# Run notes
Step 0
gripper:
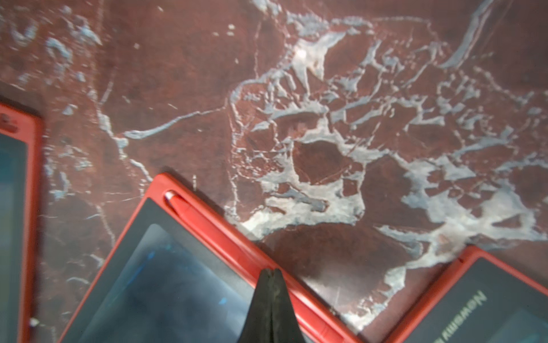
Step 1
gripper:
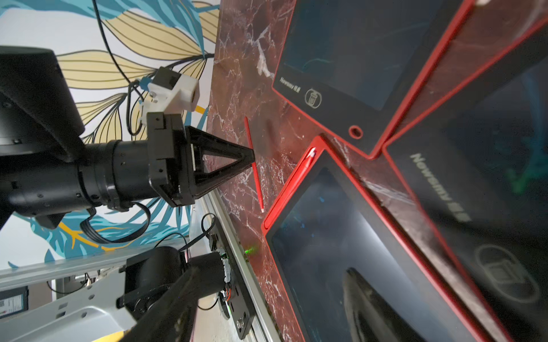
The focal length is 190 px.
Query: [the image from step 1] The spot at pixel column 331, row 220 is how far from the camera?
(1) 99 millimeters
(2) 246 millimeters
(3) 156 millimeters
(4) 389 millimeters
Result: 3
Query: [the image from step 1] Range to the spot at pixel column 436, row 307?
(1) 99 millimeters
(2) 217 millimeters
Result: 1
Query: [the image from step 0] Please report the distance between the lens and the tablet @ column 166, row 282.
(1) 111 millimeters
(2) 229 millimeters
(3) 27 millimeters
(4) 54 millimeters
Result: 1
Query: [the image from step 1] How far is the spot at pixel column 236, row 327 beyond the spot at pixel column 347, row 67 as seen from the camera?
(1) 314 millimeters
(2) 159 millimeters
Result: 2
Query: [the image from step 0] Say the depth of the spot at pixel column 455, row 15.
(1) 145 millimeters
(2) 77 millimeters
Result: 2
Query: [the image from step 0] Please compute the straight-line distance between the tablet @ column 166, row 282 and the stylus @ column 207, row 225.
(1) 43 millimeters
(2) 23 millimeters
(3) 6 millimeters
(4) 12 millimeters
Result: 1
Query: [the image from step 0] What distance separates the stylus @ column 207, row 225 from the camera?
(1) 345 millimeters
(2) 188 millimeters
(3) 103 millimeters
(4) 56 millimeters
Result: 3
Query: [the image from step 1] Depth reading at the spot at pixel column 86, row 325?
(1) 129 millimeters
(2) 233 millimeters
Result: 2
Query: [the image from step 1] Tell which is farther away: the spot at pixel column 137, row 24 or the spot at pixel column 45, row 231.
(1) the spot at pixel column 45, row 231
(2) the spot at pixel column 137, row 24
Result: 1
